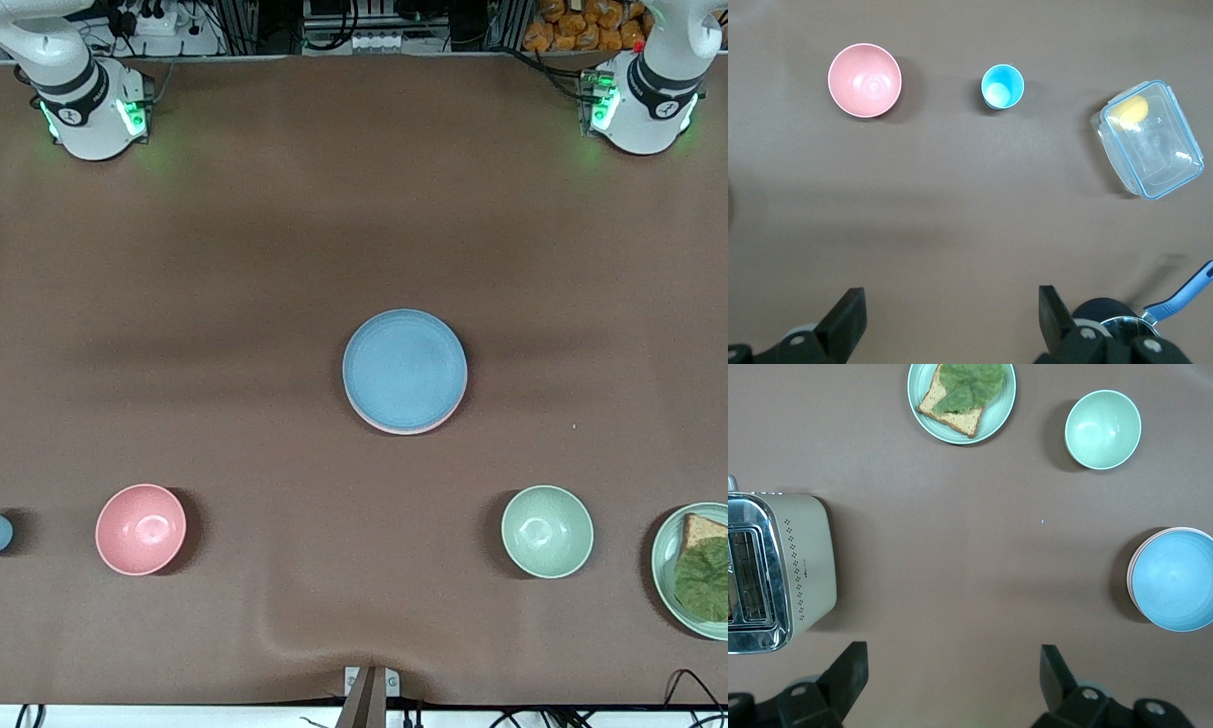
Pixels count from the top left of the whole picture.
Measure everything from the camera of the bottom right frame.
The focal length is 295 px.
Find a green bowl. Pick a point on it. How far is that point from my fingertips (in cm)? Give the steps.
Where the fingertips would meet: pixel (954, 660), depth ≈ 16.4 cm
Green bowl: pixel (1102, 428), depth ≈ 55.5 cm
Forward = object depth − fingertip depth = 55.5 − 16.4 = 39.1 cm
Right of the fingertips ≈ 25.8 cm
Down from the fingertips ≈ -29.2 cm
Straight-line distance = √(forward² + right² + down²) = √(39.1² + 25.8² + (-29.2)²) = 55.2 cm
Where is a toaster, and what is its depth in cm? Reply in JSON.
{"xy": [781, 569], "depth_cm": 43.8}
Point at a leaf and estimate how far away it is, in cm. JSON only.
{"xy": [961, 400], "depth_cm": 53.2}
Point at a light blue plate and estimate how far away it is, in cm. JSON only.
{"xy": [1177, 579], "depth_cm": 59.1}
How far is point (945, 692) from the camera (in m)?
0.655
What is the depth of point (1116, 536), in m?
0.597
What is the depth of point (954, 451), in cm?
57.4
